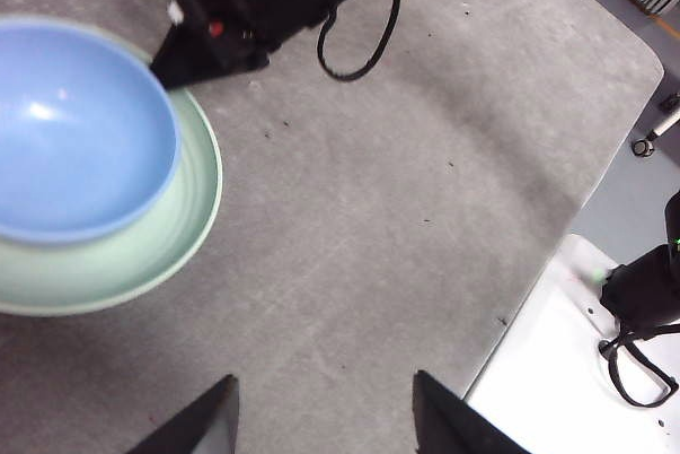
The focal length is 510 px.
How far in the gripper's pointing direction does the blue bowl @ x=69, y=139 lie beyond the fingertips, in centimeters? 22.7 cm
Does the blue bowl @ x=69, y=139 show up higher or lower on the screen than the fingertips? higher
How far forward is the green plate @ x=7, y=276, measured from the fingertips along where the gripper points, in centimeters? 15.7 cm
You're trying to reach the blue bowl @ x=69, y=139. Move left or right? left
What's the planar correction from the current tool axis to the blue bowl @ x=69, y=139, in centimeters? 16.4 cm left / 3.1 cm up
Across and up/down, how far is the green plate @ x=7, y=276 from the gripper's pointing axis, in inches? 6.9 in left / 1.3 in down
